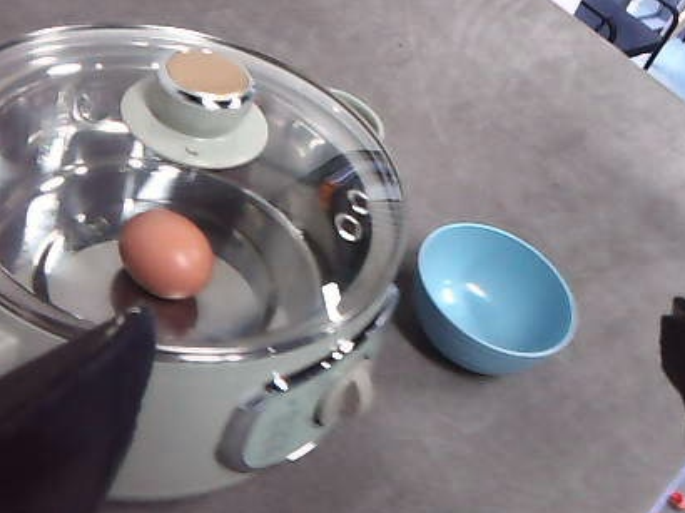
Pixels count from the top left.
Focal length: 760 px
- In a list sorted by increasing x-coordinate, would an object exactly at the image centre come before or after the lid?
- after
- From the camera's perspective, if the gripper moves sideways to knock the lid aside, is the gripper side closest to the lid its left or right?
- left
